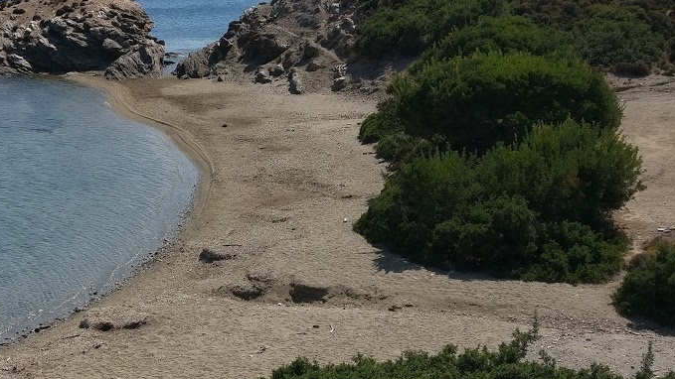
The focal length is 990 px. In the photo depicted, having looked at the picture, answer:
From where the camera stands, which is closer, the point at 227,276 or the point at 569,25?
the point at 227,276

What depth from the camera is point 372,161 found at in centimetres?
3377

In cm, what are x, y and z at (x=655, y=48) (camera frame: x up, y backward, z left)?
(578, -4438, -1289)

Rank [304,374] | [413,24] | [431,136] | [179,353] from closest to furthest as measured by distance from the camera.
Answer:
[304,374] < [179,353] < [431,136] < [413,24]

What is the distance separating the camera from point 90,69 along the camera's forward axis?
60.8 metres

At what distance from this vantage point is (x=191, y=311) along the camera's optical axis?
67.5ft

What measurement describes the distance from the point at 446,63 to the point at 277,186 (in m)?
6.64

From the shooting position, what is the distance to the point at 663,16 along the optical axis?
1866 inches

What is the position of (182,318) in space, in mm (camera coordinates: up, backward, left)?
(-2664, -20040, 3169)

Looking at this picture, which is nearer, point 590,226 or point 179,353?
point 179,353

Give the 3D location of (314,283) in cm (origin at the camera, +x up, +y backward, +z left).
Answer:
(-206, -2187, 52)

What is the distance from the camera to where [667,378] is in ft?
47.0

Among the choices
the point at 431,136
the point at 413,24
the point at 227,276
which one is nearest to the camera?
the point at 227,276

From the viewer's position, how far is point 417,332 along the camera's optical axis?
1896 cm

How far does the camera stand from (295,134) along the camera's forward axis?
129 ft

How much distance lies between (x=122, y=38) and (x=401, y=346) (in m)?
48.1

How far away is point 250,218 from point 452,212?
22.1ft

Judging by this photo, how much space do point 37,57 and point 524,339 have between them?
166 ft

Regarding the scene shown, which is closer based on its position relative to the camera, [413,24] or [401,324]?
[401,324]

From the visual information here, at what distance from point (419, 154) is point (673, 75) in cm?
1782

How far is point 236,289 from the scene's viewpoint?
2201 cm

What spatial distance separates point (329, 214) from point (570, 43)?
18.5 m

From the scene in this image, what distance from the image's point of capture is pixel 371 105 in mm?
44219
